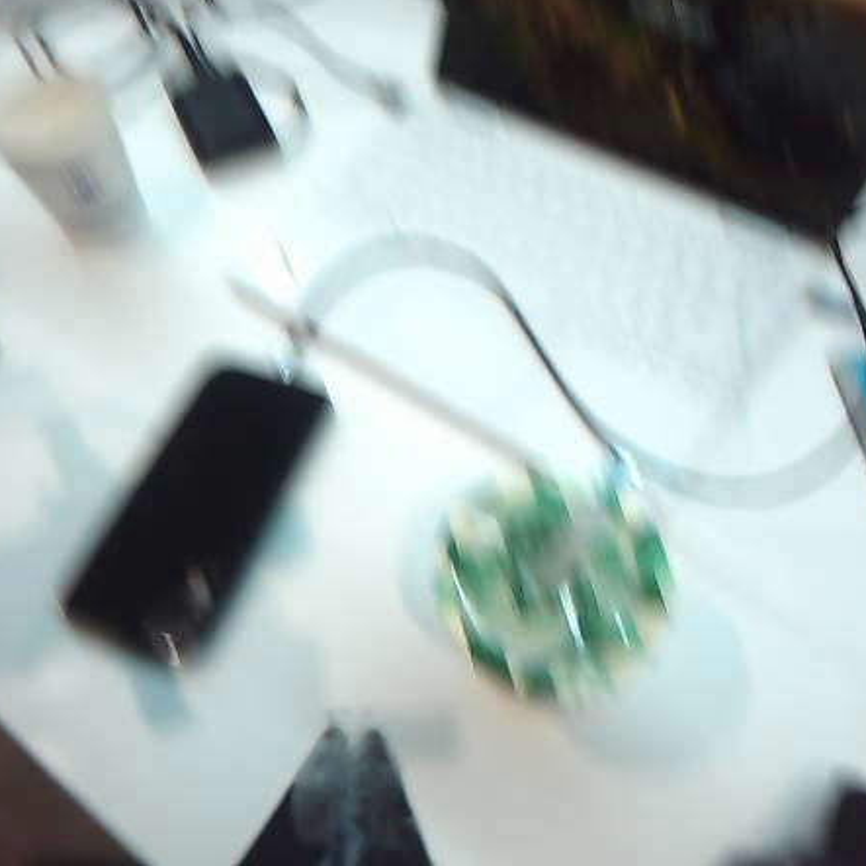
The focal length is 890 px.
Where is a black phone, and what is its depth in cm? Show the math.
Position in the image: (159, 577)
Edges: (121, 643), (273, 380)
Apparent size = sqrt((273 - 121)^2 + (643 - 380)^2) = 304 px
Real size ≈ 15.4 cm
Depth = focal length * real size / apparent size = 890 * 15.4 / 304 = 45.1 cm
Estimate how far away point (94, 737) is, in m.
0.412
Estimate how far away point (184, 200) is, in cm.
59.1
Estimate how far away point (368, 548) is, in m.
0.452
